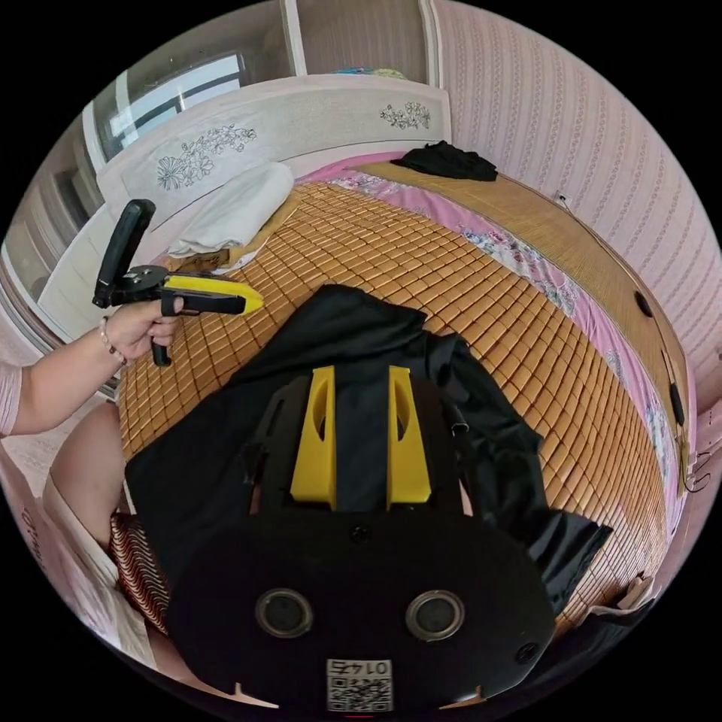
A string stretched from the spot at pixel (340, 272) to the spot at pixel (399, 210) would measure 34 centimetres.
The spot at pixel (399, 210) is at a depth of 52 centimetres.
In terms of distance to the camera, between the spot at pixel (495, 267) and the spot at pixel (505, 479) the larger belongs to the spot at pixel (495, 267).
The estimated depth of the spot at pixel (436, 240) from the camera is 44 centimetres.
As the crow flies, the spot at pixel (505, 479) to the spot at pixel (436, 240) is 50 centimetres.
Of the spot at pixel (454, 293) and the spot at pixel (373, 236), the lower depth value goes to the spot at pixel (454, 293).
